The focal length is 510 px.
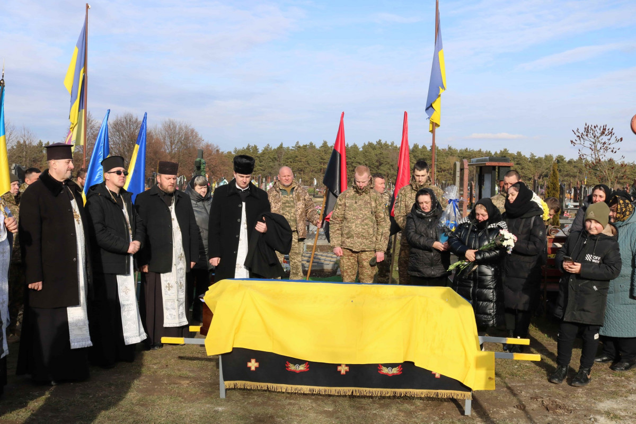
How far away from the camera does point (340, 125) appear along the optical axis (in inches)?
313

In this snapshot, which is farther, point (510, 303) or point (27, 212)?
point (510, 303)

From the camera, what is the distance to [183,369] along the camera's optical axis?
511cm

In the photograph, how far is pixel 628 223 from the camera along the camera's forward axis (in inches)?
208

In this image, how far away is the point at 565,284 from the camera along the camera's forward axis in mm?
4891

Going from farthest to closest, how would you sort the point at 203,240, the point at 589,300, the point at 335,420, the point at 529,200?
the point at 203,240 → the point at 529,200 → the point at 589,300 → the point at 335,420

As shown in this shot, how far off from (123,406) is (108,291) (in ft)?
4.88

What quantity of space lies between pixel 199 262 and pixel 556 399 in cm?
474

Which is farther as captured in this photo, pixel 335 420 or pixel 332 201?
pixel 332 201

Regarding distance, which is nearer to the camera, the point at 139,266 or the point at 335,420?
the point at 335,420

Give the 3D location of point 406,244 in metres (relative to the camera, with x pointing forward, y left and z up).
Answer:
(6.91, -1.21, -0.45)

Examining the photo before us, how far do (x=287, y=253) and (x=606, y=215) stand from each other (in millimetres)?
3203

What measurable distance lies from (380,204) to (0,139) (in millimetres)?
4479

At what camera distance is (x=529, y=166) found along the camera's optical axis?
211ft

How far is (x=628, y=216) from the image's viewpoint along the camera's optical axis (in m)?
5.30

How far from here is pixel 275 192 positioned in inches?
334

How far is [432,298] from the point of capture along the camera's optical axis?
399cm

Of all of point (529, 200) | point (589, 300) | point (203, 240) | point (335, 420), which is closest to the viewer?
point (335, 420)

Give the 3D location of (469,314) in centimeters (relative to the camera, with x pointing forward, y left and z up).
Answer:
(390, -117, -79)

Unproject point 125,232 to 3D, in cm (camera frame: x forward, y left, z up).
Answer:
(543, 207, -22)

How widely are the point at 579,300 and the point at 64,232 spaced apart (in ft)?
16.0

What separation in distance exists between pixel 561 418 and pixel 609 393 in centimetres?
95

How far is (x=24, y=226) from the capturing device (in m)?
4.54
